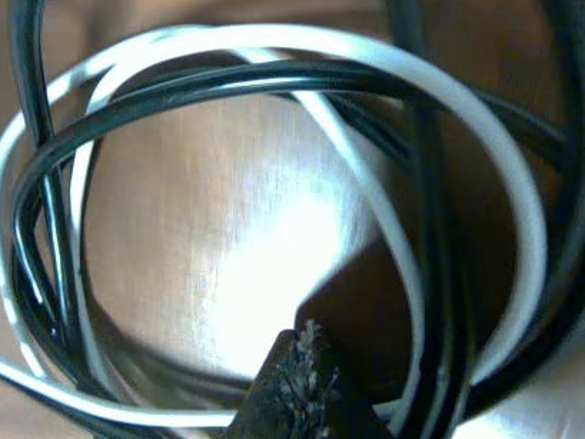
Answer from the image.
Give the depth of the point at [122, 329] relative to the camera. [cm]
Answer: 11.9 centimetres
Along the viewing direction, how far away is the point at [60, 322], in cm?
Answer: 12.0 centimetres
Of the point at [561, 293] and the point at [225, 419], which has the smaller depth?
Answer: the point at [561, 293]
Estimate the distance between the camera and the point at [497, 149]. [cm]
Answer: 6.8 centimetres
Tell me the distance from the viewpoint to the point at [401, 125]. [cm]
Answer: 7.7 centimetres
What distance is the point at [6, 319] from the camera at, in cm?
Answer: 13.7 centimetres
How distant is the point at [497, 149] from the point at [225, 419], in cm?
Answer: 8.5 centimetres
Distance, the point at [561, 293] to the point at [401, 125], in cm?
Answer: 3.7 centimetres
